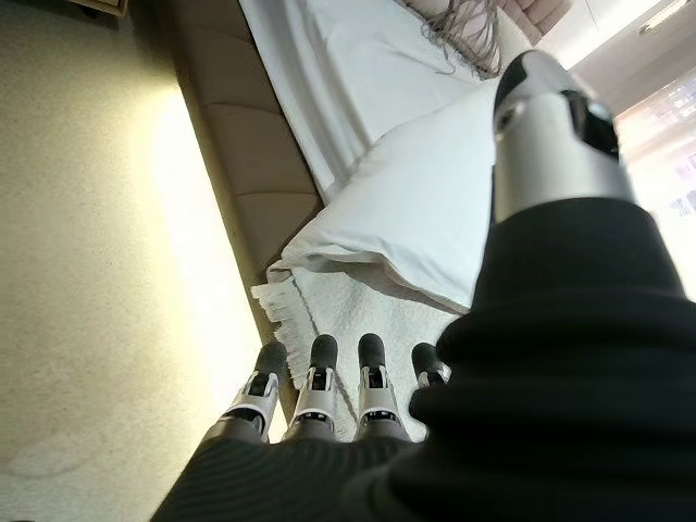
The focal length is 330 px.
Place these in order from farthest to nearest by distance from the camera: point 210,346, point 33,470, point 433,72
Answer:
point 433,72, point 210,346, point 33,470

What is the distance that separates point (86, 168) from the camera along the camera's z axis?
0.640 meters

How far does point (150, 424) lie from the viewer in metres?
0.536

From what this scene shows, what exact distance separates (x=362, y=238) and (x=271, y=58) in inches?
21.36

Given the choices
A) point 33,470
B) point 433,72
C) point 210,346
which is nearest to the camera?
point 33,470

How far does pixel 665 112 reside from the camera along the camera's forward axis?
102.30 inches

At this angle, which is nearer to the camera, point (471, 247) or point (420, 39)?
point (471, 247)

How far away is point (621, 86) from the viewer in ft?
8.582

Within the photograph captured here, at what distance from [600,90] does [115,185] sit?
11.321 ft

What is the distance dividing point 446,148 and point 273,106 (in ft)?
1.255

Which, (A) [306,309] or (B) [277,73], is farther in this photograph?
(B) [277,73]

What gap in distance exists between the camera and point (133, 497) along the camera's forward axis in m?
0.485

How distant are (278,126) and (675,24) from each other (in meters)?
3.118

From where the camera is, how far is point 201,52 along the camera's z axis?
26.09 inches

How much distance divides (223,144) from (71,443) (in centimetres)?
52.0

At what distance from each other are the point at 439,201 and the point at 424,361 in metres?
0.407

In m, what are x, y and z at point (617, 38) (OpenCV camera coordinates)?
(1.944, -1.626, 2.368)

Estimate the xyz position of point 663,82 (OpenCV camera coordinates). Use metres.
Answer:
(2.416, -1.394, 2.502)

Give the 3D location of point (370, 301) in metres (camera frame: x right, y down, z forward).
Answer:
(0.036, 0.053, 0.485)

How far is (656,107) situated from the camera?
2.625m

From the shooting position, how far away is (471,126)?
633mm

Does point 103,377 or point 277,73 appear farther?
point 277,73

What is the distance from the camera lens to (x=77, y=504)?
448 millimetres
